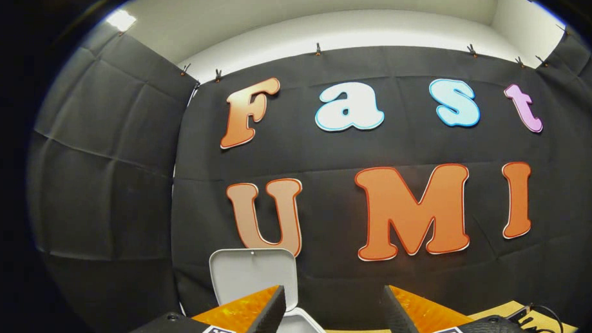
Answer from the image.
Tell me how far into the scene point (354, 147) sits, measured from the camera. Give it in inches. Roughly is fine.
approximately 29 in
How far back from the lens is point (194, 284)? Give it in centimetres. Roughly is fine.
approximately 75 cm
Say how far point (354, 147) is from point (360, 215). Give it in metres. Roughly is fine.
approximately 0.28 m
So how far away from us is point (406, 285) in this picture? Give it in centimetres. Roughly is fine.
approximately 53 cm
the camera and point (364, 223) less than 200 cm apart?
yes
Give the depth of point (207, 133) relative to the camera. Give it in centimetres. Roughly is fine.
approximately 103 cm
